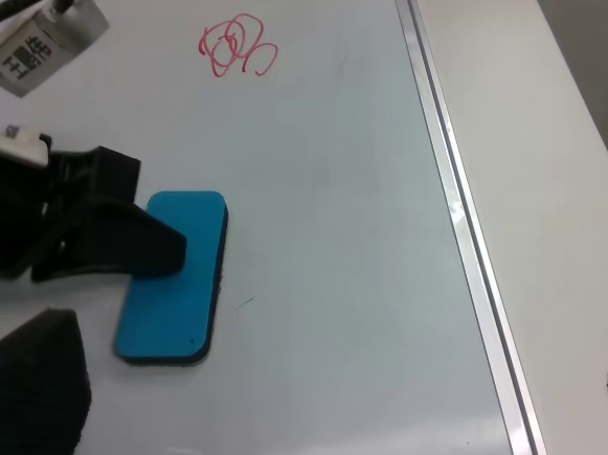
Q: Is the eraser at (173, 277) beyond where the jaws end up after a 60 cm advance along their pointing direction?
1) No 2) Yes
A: 1)
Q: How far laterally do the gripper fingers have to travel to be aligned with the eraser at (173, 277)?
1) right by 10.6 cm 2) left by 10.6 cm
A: 2)
